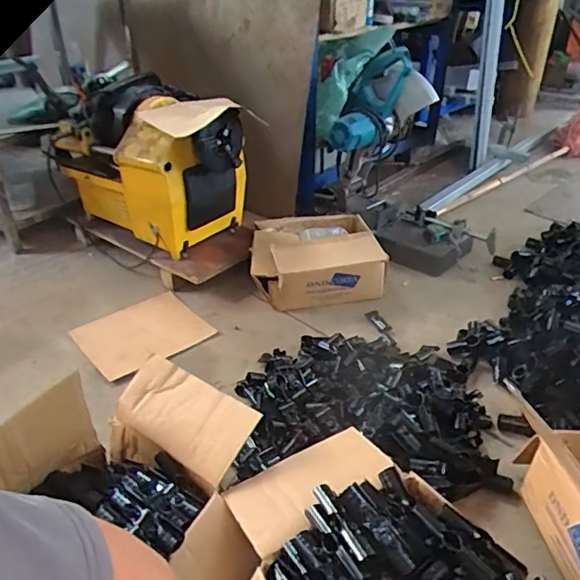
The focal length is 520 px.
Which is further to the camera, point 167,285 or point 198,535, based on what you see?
point 167,285

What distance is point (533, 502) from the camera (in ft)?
2.935

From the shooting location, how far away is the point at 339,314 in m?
1.439

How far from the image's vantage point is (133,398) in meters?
0.942

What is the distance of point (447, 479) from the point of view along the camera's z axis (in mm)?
935

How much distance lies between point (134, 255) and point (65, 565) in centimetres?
145.6

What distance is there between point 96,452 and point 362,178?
1.303 metres

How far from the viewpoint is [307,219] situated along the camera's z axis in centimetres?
169.1

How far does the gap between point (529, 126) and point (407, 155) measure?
0.598m

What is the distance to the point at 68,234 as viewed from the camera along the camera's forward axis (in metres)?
1.862

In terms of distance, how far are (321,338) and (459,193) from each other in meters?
1.072

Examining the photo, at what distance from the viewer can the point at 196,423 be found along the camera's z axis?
2.902 ft

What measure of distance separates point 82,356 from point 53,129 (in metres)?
0.835

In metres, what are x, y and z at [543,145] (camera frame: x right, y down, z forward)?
(1.121, -0.641, 2.322)

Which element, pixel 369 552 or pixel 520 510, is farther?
pixel 520 510

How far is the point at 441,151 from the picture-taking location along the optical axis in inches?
107.48

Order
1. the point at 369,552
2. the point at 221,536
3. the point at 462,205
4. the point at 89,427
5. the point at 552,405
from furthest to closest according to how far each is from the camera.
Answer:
the point at 462,205 → the point at 552,405 → the point at 89,427 → the point at 221,536 → the point at 369,552

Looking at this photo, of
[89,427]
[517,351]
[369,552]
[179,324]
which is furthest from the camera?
[179,324]

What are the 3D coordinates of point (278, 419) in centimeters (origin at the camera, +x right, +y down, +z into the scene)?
(-2.3, 25.5, 103.3)

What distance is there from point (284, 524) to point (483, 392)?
613mm

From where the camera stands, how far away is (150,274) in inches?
64.94

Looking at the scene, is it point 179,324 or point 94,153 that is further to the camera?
point 94,153

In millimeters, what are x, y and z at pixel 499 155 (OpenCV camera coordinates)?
(908, -581, 2272)
